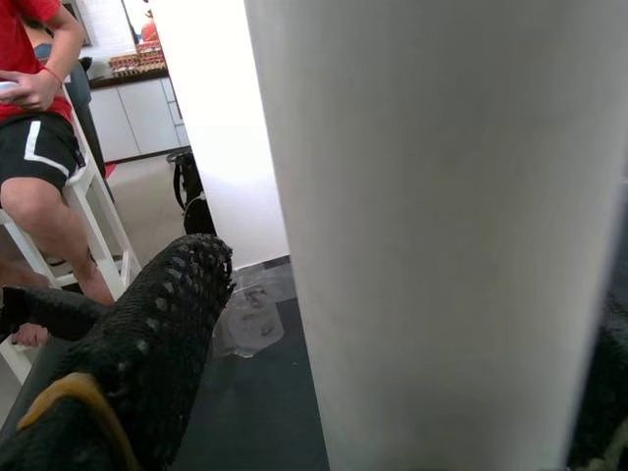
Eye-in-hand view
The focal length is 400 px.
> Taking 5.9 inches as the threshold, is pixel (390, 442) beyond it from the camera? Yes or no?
no
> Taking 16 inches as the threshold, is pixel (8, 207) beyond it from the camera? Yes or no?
yes
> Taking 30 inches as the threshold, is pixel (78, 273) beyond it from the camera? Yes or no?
yes
